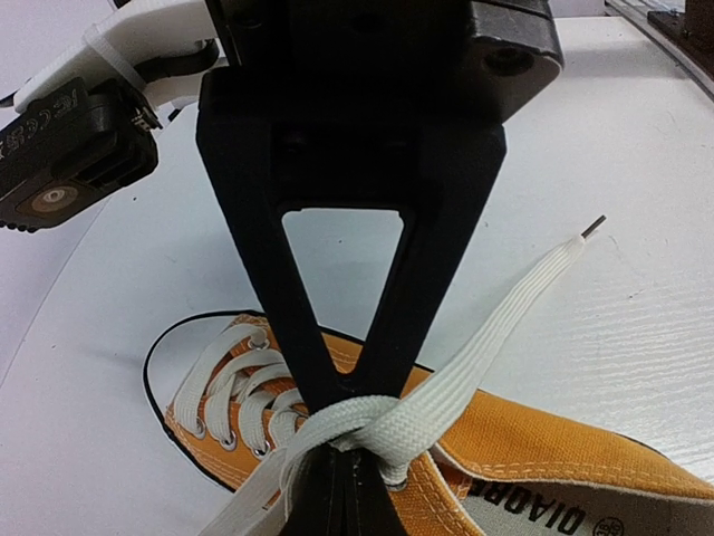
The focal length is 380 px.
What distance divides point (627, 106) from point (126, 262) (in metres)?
0.465

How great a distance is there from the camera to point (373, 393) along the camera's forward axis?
0.292 ft

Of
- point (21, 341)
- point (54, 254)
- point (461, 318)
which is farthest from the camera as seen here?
point (54, 254)

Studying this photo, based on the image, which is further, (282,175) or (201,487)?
(201,487)

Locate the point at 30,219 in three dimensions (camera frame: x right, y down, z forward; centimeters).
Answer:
(-9.8, -1.3, 8.9)

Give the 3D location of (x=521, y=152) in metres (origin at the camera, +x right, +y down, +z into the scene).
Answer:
(0.120, -0.074, 0.235)

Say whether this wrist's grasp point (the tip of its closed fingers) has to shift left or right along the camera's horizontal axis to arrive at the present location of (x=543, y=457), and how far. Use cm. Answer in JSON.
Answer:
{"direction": "right", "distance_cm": 5.4}

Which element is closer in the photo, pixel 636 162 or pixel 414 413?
pixel 414 413

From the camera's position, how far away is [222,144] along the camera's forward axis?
0.069 metres

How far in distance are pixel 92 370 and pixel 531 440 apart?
11.99 inches

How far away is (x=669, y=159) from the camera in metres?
0.184

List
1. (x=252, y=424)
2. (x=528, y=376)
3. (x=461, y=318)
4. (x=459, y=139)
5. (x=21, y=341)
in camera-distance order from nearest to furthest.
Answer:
(x=459, y=139) < (x=252, y=424) < (x=528, y=376) < (x=461, y=318) < (x=21, y=341)

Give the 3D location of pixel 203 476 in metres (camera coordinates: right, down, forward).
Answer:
(-0.075, 0.112, 0.167)

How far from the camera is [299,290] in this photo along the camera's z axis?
0.081 m

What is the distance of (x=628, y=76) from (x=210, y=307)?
1.312 feet

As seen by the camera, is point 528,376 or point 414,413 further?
point 528,376

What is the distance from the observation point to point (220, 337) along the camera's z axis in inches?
5.86

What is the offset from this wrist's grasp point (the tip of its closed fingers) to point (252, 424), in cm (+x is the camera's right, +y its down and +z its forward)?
(-3.3, 0.5, 2.7)

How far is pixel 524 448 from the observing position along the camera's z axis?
9.1 centimetres

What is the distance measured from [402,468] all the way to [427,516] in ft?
0.060

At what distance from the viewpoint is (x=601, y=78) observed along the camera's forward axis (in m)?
0.259

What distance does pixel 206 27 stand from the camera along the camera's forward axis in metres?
0.078

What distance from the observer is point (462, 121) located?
72 millimetres

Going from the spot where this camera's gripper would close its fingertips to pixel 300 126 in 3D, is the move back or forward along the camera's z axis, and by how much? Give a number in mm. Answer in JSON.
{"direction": "back", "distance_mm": 22}

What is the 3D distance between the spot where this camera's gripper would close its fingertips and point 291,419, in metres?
0.026

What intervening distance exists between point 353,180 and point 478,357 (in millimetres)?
110

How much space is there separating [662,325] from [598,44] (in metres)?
0.334
